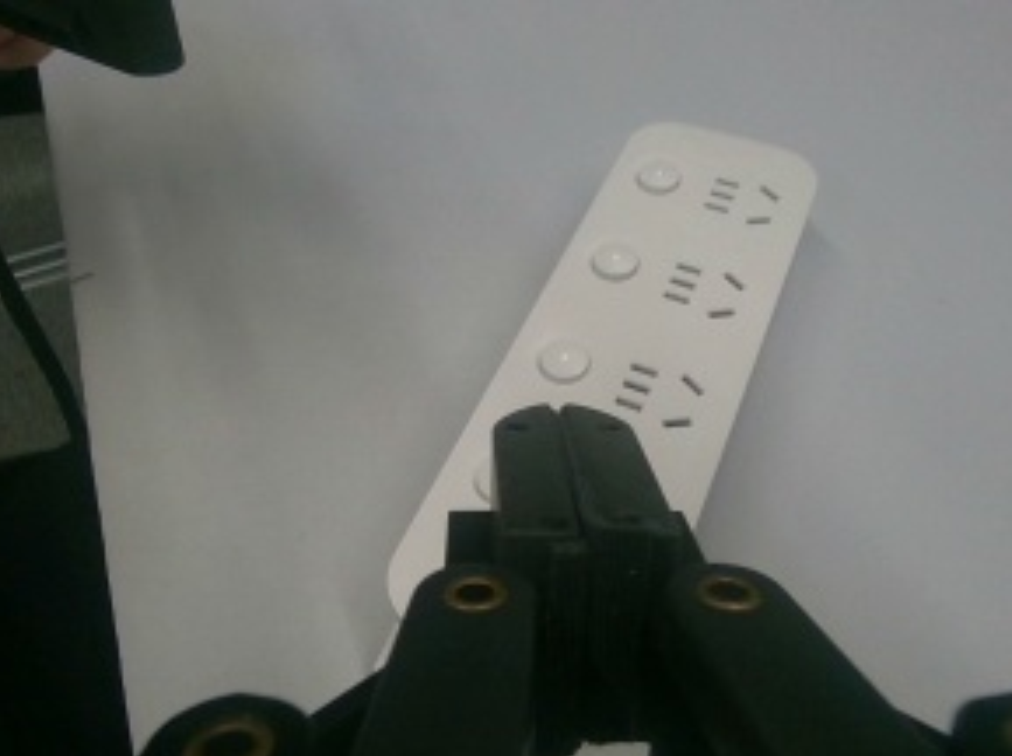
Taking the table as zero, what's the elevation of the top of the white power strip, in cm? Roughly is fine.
3 centimeters
